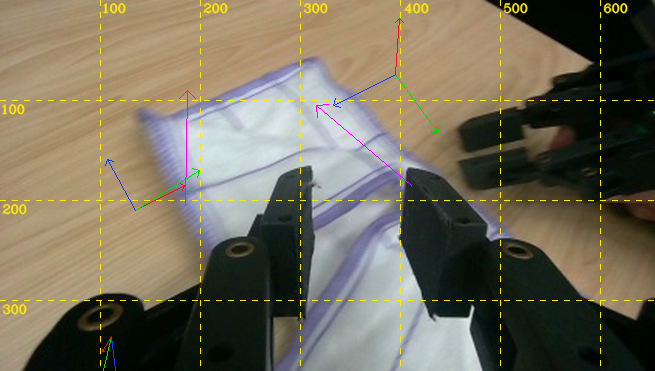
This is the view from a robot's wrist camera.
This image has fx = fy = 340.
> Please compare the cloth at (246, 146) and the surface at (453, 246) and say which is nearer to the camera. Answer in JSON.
{"value": "surface at (453, 246)"}
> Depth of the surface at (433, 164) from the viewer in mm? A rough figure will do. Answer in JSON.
{"value_mm": 232}
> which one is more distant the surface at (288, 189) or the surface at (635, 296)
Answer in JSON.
{"value": "surface at (635, 296)"}
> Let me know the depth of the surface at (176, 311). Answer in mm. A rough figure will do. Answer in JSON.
{"value_mm": 65}
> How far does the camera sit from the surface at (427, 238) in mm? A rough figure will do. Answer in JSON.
{"value_mm": 85}
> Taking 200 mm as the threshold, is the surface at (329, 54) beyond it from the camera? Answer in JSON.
{"value": true}
